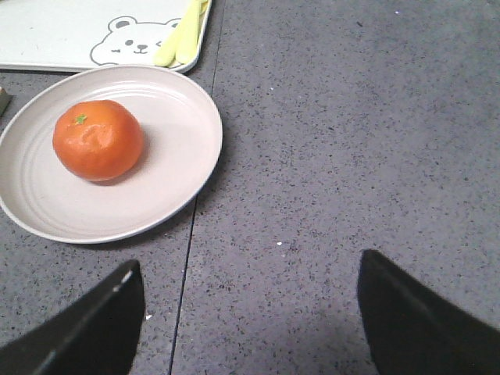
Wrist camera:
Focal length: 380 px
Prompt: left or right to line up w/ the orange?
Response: I'm going with left.

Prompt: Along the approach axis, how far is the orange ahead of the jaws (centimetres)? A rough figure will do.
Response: Approximately 20 cm.

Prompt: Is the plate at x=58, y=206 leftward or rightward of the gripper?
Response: I'd say left.

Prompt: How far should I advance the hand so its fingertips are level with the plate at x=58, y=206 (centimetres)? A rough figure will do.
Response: 20 cm along the approach axis.

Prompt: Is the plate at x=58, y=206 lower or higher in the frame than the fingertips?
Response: The plate at x=58, y=206 is higher in the frame.

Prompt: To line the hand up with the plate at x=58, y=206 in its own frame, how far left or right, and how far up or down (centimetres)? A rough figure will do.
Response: It's 16 cm to the left and 7 cm down in the gripper's frame.

